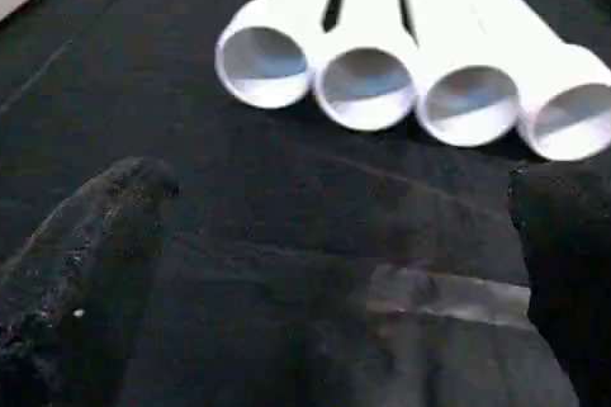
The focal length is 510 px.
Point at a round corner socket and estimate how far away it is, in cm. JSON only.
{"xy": [261, 50], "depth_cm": 28.2}
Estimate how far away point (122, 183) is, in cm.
8.5
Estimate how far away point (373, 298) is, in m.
0.182
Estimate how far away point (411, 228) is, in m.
0.209
